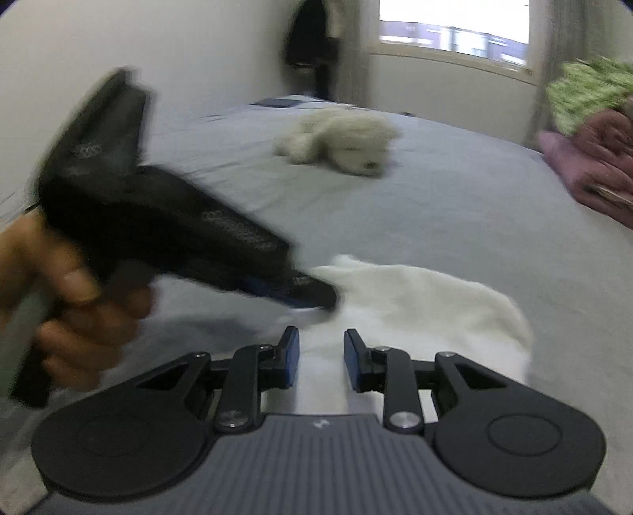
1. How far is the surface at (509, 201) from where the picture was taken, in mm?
Close to 486 mm.
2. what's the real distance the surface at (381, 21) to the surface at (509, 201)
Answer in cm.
Best guess: 237 cm.
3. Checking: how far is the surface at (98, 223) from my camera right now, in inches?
It's about 4 in away.
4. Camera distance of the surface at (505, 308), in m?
Looks like 0.19 m.
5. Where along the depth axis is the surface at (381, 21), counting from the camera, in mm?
Approximately 1854 mm.
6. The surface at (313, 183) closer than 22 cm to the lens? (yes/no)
No.
